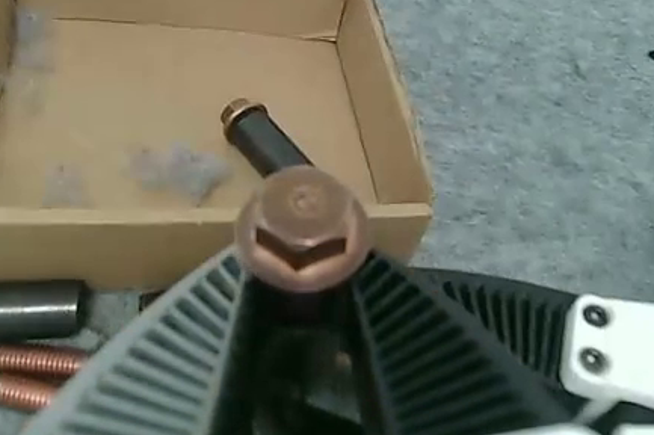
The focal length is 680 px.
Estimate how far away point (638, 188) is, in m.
0.359
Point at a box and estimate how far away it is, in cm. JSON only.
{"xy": [159, 32], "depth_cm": 34.3}
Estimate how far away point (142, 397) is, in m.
0.087
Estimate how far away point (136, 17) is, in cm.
34.2
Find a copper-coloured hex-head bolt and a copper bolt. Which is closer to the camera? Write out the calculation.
Copper-coloured hex-head bolt: pixel (302, 227), depth ≈ 11.2 cm
Copper bolt: pixel (30, 360), depth ≈ 20.6 cm
Depths: 11.2 < 20.6
Answer: copper-coloured hex-head bolt
